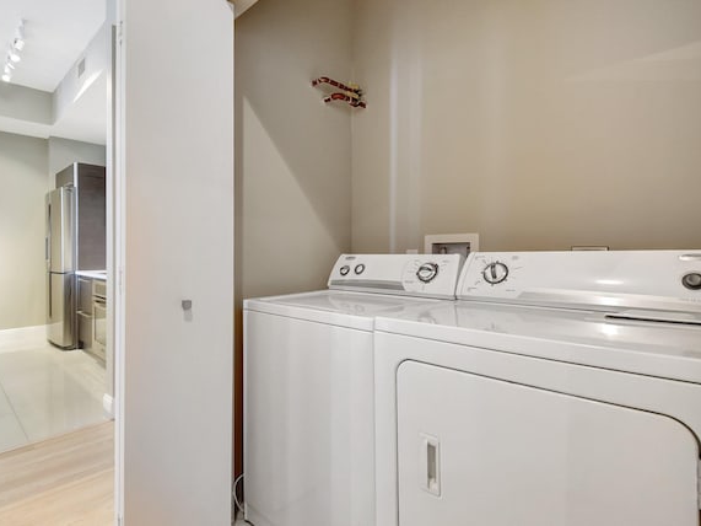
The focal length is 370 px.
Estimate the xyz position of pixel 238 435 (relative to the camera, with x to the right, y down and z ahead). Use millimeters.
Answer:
(-452, 696, 1496)

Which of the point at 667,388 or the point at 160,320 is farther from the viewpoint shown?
the point at 160,320

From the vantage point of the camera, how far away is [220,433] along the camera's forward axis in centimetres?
131

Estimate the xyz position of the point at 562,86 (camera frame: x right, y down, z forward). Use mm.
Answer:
(804, -669, 1444)

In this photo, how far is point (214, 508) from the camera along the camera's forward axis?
1292mm

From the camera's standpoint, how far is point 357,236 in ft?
6.76

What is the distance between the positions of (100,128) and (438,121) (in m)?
4.10

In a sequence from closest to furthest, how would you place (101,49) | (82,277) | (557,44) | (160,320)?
1. (160,320)
2. (557,44)
3. (101,49)
4. (82,277)

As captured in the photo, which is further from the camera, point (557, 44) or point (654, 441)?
point (557, 44)

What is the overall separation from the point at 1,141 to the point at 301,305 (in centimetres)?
508

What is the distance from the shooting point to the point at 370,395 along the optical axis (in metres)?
1.01

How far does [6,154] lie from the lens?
4210 millimetres

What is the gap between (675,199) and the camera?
4.10ft

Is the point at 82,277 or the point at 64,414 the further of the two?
the point at 82,277

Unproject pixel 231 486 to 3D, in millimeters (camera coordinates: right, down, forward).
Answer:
(-436, 814, 1352)

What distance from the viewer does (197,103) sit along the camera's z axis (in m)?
1.26

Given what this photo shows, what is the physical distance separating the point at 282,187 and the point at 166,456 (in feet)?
3.69

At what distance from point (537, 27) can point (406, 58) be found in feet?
1.98

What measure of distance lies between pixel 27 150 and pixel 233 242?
466 cm

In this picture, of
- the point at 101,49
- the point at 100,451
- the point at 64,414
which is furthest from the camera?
the point at 101,49

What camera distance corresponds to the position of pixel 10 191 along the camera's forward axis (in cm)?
425

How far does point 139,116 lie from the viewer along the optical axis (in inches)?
44.1

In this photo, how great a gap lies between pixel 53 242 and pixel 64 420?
273 centimetres
